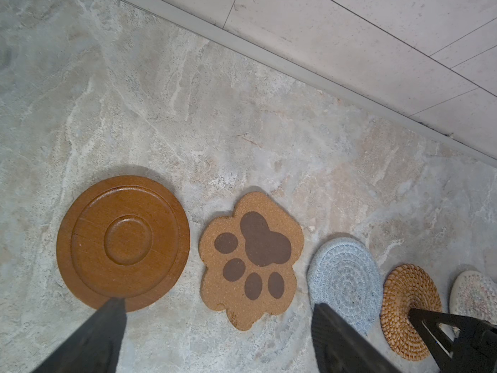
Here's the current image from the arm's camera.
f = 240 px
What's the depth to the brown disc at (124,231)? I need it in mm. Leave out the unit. 215
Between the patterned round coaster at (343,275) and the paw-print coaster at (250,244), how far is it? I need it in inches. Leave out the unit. 4.9
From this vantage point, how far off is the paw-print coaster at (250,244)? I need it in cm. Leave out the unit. 25.2
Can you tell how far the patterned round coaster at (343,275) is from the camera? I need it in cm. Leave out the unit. 28.2
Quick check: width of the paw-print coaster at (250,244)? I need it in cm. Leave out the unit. 11.8
